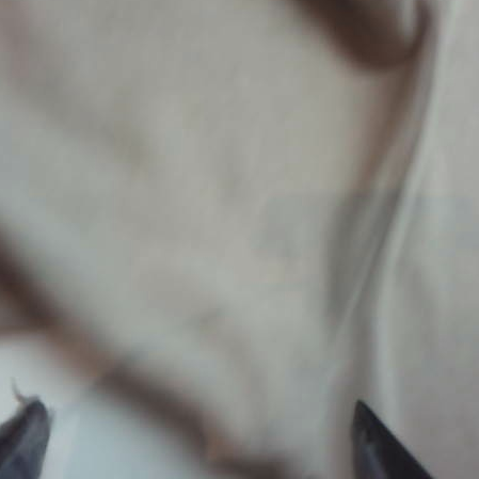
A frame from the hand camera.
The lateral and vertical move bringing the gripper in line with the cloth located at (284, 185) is 0.9 inches to the right and 0.2 inches up.
